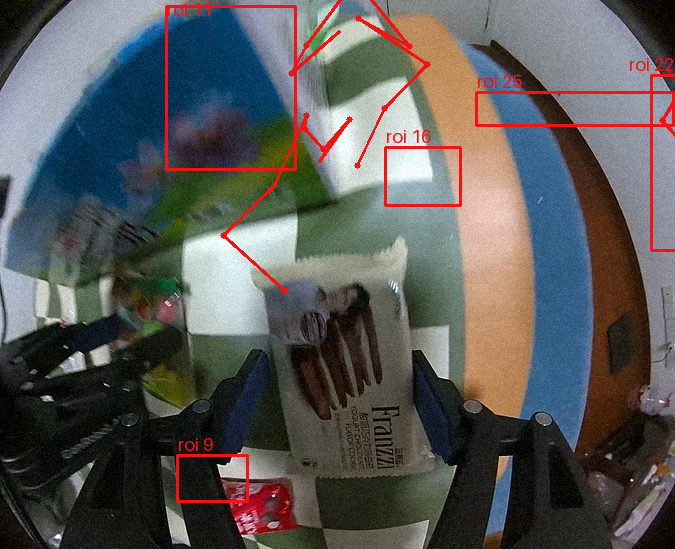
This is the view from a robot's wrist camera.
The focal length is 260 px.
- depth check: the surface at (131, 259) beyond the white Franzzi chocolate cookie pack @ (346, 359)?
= Yes.
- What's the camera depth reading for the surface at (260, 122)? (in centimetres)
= 8.1
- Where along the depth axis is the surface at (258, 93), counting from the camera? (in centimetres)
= 6.7
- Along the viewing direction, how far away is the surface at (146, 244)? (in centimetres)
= 15.8
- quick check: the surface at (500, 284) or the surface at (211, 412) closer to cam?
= surface at (211, 412)
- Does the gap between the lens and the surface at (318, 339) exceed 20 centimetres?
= No.
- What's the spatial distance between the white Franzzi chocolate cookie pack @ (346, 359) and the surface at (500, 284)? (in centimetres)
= 8.6
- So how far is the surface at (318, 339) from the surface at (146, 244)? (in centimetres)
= 15.4
